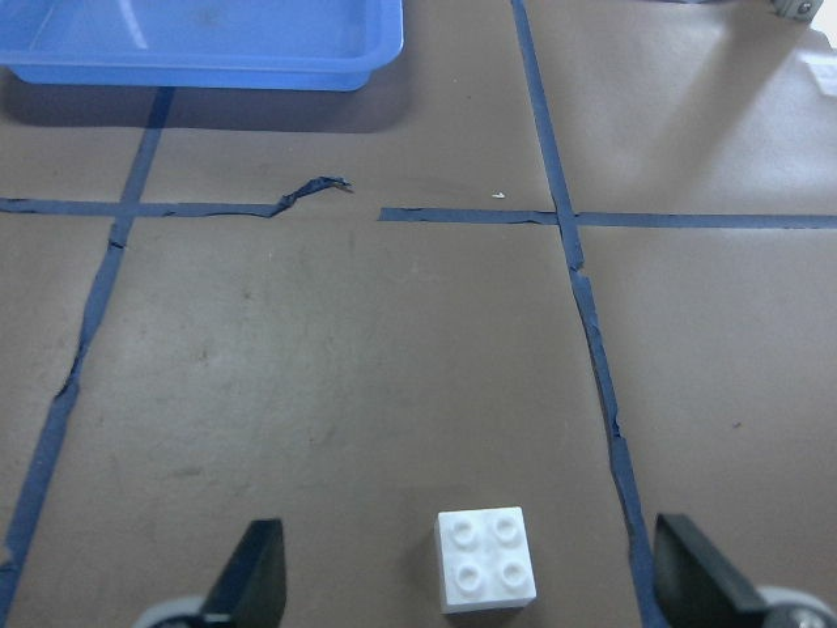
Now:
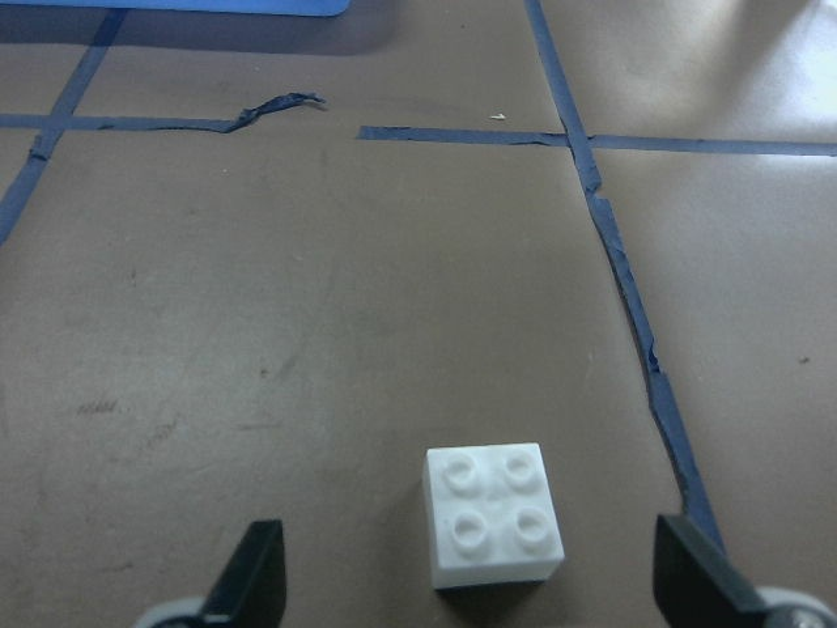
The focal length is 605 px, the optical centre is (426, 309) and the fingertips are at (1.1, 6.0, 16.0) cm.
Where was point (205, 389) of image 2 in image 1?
[268, 455]
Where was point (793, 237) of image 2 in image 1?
[740, 310]
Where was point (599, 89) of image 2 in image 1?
[587, 163]
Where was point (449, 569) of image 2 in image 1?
[454, 605]
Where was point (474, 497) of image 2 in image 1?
[472, 551]
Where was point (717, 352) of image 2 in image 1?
[667, 419]
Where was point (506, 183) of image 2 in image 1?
[504, 263]
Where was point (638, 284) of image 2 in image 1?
[608, 358]
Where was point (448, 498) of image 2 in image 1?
[453, 550]
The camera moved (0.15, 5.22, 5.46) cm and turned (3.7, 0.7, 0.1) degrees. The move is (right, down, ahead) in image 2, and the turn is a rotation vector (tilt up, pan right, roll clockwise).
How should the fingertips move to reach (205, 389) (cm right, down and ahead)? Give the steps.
In image 1: (268, 455)
Lens distortion: small
Corrected for the turn = (268, 455) rotated by (-3.7, -0.7, -0.1) degrees = (257, 498)
Disparity in y = 498 − 389 = 109 px
Pixels from centre = 498 − 309 = 189 px
Depth = (focal length × move down − pixels from centre × move ahead) ÷ disparity = (605 × 5.22 − 189 × 5.46) ÷ 109 = (3158.1 − 1031.94) ÷ 109 = 2126.16 ÷ 109 = 19.5 cm
Right of the camera = (x − centre x) × depth ÷ focal length = (205 − 426) × 19.5 ÷ 605 = -7.1 cm
Down from the camera = (y − centre y) × depth ÷ focal length = (389 − 309) × 19.5 ÷ 605 = 2.6 cm
Offset = (right, down, depth) − fingertips = (-7.1, 2.6, 19.5) − (1.1, 6.0, 16.0) = (-8.2, -3.4, 3.5) cm
Between the fingers? no
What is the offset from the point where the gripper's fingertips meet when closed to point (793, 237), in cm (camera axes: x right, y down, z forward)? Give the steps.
In image 1: (740, 310)
Lens distortion: small
Corrected for the turn = (740, 310) rotated by (-3.7, -0.7, -0.1) degrees = (731, 348)
Disparity in y = 348 − 237 = 111 px
Pixels from centre = 348 − 309 = 39 px
Depth = (focal length × move down − pixels from centre × move ahead) ÷ disparity = (605 × 5.22 − 39 × 5.46) ÷ 111 = (3158.1 − 212.94) ÷ 111 = 2945.16 ÷ 111 = 26.5 cm
Right of the camera = (x − centre x) × depth ÷ focal length = (793 − 426) × 26.5 ÷ 605 = 16.1 cm
Down from the camera = (y − centre y) × depth ÷ focal length = (237 − 309) × 26.5 ÷ 605 = -3.2 cm
Offset = (right, down, depth) − fingertips = (16.1, -3.2, 26.5) − (1.1, 6.0, 16.0) = (15.0, -9.2, 10.5) cm
Between the fingers? no
